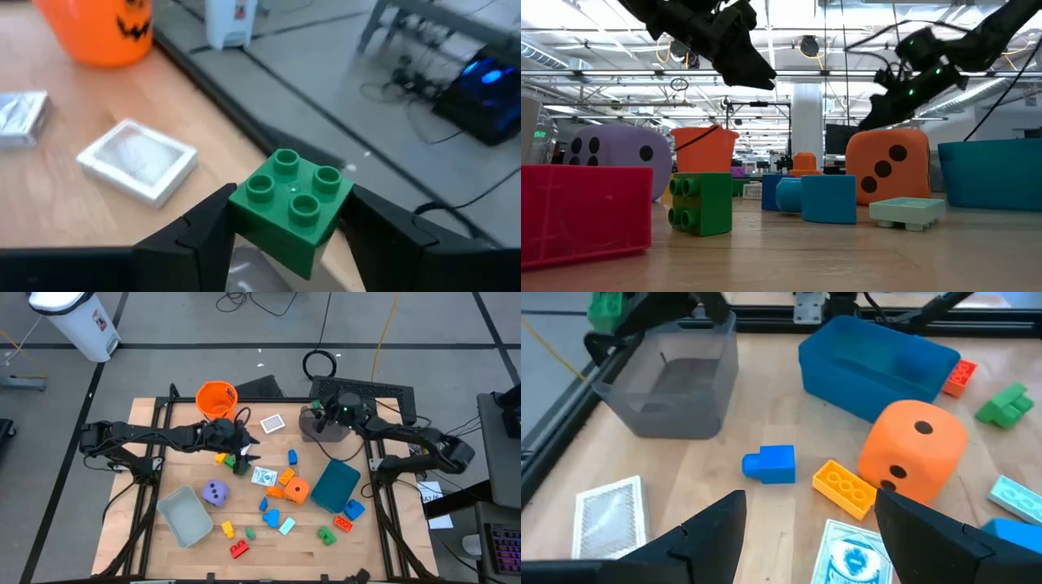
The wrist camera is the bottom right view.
| fingertip advance needed to reach the small blue block at pixel (x=771, y=464) (cm) | 18.2 |
| lateral correction for the small blue block at pixel (x=771, y=464) | left |
| sideways alignment to the flat orange brick at pixel (x=845, y=489) (cm; use signs: + is right) | +5.5 |
